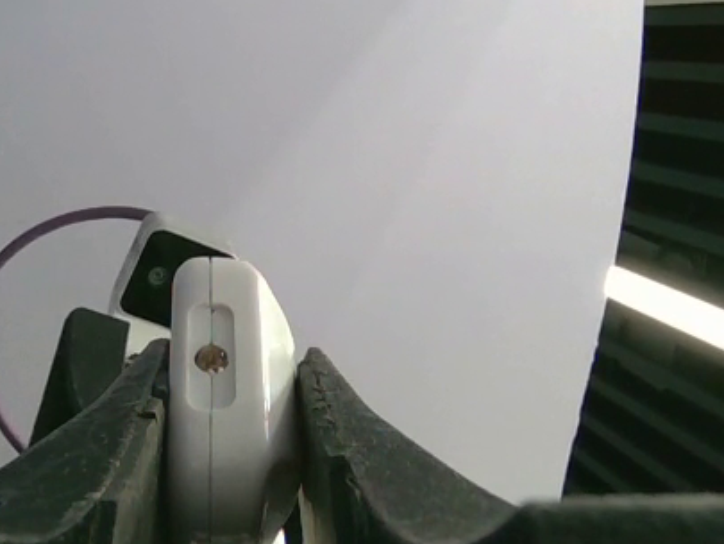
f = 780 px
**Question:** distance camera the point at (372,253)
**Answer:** 81.2 centimetres.

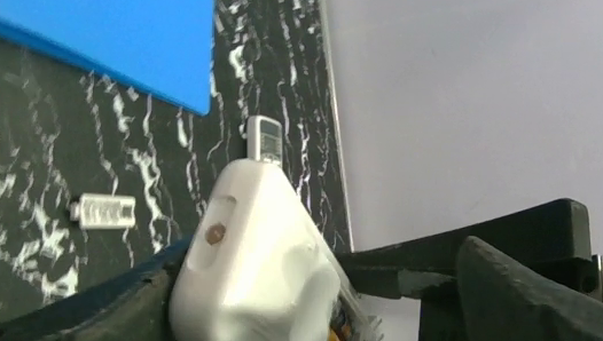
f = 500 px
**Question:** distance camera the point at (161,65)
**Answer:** 45.3 centimetres.

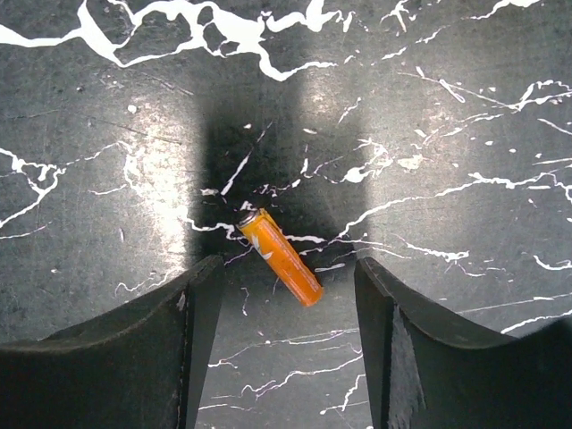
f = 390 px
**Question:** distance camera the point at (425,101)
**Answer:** 13.8 centimetres.

